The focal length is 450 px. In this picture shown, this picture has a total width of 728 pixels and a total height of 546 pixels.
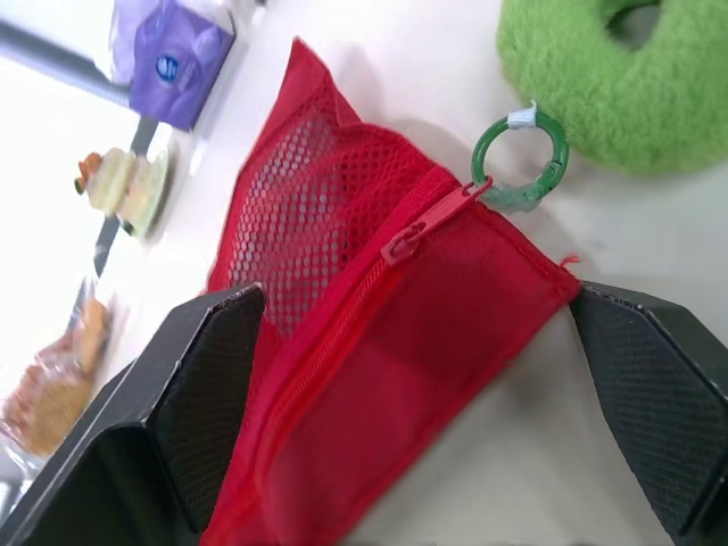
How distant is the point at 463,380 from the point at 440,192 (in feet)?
0.149

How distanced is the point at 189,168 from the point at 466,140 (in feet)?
1.130

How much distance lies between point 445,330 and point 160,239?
1.265 feet

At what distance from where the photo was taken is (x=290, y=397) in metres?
0.119

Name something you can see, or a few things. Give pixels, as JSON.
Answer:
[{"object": "small green ring", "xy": [519, 160]}]

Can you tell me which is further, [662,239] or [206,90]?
[206,90]

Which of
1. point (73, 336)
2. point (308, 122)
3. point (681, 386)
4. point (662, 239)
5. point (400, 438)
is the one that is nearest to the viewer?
point (681, 386)

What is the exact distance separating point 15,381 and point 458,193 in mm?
610

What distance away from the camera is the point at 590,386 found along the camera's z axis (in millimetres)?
90

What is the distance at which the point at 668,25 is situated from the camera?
8.0cm

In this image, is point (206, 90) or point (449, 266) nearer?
point (449, 266)

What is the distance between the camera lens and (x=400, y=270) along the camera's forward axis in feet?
0.347

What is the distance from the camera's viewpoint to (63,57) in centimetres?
63.7

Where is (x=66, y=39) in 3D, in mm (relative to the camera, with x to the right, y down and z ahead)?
(-423, -330, 618)

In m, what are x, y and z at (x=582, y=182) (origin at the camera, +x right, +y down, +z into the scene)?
(0.049, -0.020, 0.099)

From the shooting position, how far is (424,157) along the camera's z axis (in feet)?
0.402

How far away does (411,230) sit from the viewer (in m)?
0.106

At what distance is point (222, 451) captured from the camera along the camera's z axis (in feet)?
0.241
